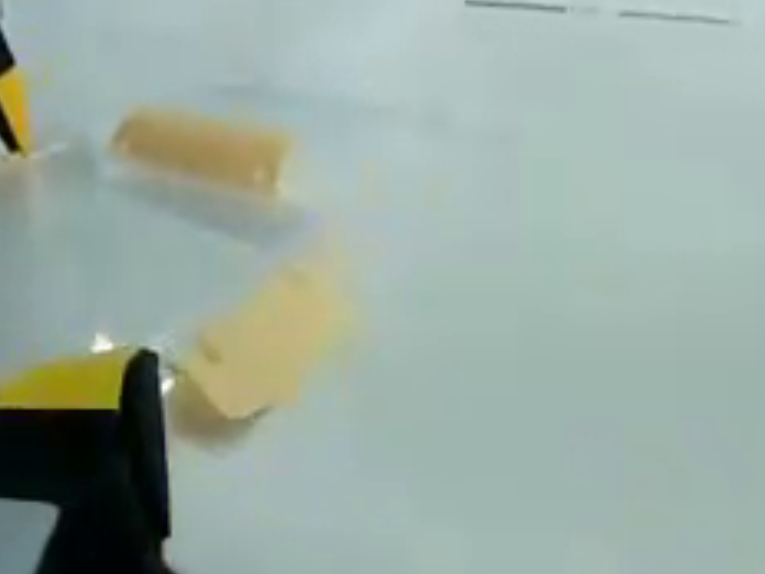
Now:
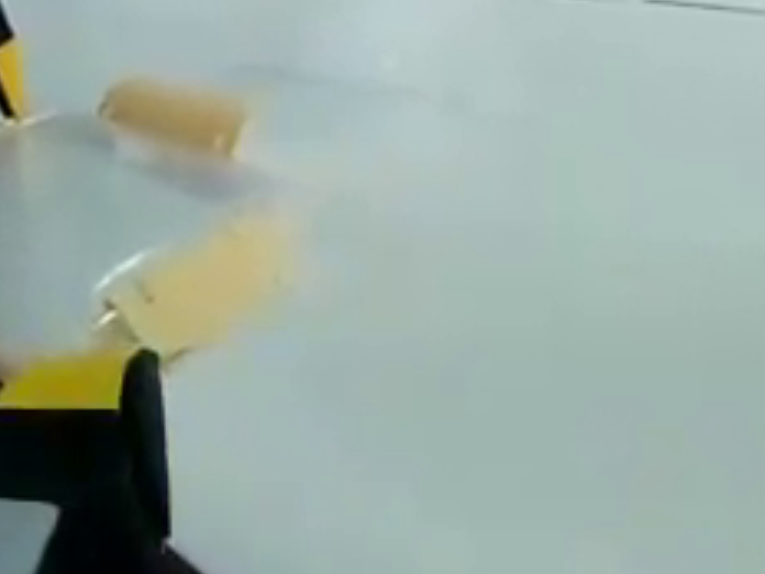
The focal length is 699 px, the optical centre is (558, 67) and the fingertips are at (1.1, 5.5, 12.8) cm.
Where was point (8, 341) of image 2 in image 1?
[13, 368]
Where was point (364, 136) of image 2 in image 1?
[356, 157]
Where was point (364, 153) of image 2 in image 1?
[356, 174]
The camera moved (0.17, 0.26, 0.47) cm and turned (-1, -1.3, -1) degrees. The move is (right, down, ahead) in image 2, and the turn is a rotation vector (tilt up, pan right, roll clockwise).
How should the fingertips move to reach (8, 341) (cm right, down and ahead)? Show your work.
Same point in image 1: (13, 368)
Lens distortion: too large to triangulate
Estimated depth ≈ 15.3 cm
Right of the camera ≈ -17.0 cm
Down from the camera ≈ 8.5 cm
Offset = (right, down, depth) - fingertips = (-17.0, 8.5, 15.3) - (1.1, 5.5, 12.8) = (-18.1, 3.0, 2.5) cm
Between the fingers? no
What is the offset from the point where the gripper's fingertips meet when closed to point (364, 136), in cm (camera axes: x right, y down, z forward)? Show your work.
Same point in image 1: (356, 157)
Lens distortion: small
Corrected for the turn = (356, 157) rotated by (1, 1.3, 1) degrees = (372, 141)
Parallax in x = 372 - 364 = 8 px, too small to triangulate
Estimated depth ≈ 32.7 cm
Right of the camera ≈ -9.3 cm
Down from the camera ≈ 3.3 cm
Offset = (right, down, depth) - fingertips = (-9.3, 3.3, 32.7) - (1.1, 5.5, 12.8) = (-10.4, -2.2, 19.9) cm
Between the fingers? no
